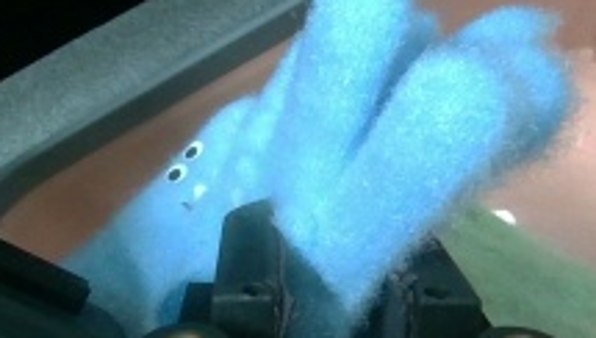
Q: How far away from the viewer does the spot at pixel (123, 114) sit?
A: approximately 7.7 inches
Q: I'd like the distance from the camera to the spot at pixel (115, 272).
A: approximately 4.1 inches
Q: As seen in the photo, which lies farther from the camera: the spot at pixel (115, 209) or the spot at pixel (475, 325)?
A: the spot at pixel (115, 209)
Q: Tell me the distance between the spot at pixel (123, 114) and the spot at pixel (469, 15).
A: approximately 5.1 inches
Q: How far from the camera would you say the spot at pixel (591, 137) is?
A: approximately 9.5 inches
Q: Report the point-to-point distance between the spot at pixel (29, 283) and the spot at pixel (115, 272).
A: approximately 0.6 inches
